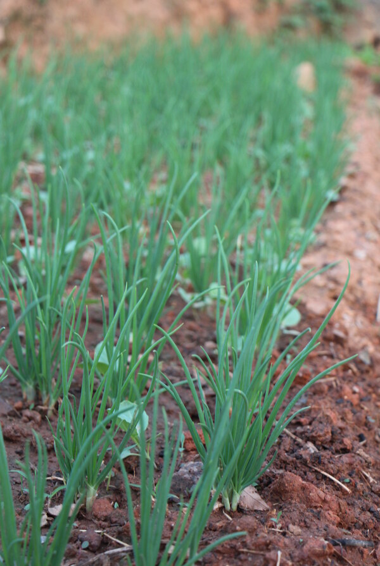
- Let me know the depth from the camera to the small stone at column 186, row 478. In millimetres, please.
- 902 mm
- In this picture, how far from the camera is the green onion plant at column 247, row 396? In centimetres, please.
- 85.0 cm
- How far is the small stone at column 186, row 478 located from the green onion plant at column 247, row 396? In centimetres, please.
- 12.1 cm
